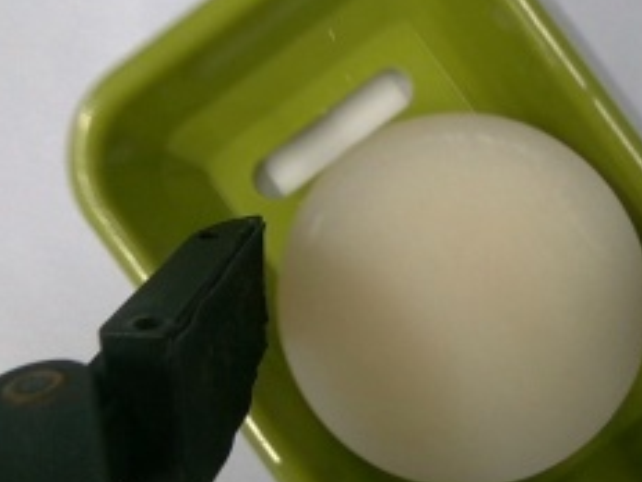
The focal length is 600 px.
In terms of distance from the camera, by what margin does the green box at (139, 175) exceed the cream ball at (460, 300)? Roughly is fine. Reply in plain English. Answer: Seen from the camera, the green box at (139, 175) lies further off than the cream ball at (460, 300) by about 31 millimeters.
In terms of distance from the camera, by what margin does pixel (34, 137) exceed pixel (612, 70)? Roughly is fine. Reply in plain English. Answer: Seen from the camera, pixel (34, 137) lies further off than pixel (612, 70) by about 22 millimeters.
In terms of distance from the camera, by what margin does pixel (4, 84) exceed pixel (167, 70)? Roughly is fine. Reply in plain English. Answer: Seen from the camera, pixel (4, 84) lies further off than pixel (167, 70) by about 39 millimeters.
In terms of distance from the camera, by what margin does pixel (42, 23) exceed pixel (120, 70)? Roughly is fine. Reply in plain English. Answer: Seen from the camera, pixel (42, 23) lies further off than pixel (120, 70) by about 37 millimeters.
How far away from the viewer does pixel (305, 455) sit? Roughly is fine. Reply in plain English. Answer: Pixel (305, 455) has a depth from the camera of 116 millimeters.
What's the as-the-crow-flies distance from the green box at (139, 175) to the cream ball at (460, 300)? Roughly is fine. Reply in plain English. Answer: The actual distance between the green box at (139, 175) and the cream ball at (460, 300) is close to 70 millimeters.
